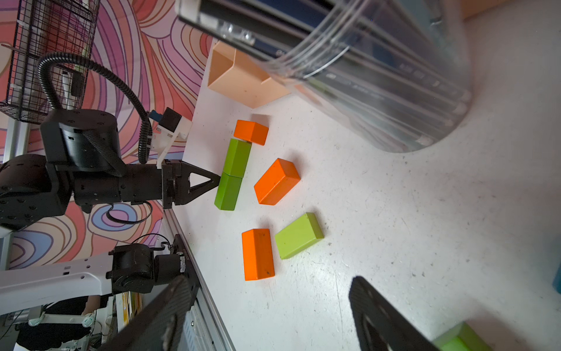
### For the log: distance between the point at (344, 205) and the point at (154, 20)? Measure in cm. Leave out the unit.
70.7

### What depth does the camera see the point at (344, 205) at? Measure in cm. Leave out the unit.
20.8

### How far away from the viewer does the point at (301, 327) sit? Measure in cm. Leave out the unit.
22.3

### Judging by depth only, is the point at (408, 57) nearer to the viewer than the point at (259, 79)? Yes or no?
Yes

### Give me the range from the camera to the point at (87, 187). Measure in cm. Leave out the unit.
27.1

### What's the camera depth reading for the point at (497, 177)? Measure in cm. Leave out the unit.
13.1

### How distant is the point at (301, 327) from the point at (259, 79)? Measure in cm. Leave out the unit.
29.6

